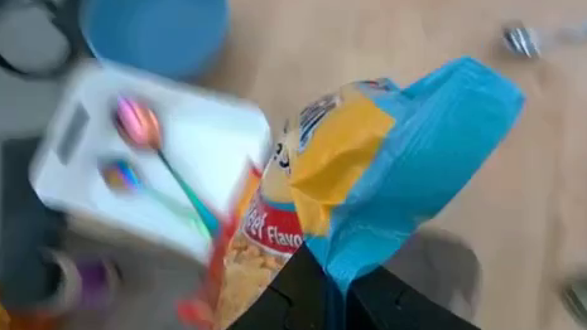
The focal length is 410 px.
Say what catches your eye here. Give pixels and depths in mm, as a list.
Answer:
- blue-and-yellow snack bag (380, 168): 74 mm

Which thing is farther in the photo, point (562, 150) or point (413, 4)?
point (413, 4)

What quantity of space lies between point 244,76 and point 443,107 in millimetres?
412

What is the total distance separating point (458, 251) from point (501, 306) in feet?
0.347

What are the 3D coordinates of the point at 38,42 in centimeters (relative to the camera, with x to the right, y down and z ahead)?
(-92.8, -44.7, 146.3)

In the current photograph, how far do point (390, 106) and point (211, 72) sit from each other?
1.353 ft

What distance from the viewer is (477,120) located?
6.9cm

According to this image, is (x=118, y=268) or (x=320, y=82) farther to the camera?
(x=320, y=82)

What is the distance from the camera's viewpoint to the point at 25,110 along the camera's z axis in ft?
4.621

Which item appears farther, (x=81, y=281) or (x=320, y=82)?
(x=320, y=82)

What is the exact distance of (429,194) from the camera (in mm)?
73

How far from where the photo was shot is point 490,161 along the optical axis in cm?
42.1

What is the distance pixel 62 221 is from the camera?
365 mm

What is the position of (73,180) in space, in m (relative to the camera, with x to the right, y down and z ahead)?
(-0.232, 0.017, 0.423)

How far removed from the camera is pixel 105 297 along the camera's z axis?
0.391 m

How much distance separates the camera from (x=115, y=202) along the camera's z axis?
0.429 metres

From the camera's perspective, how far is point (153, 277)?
1.346 ft

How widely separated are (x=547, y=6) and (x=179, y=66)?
413 mm
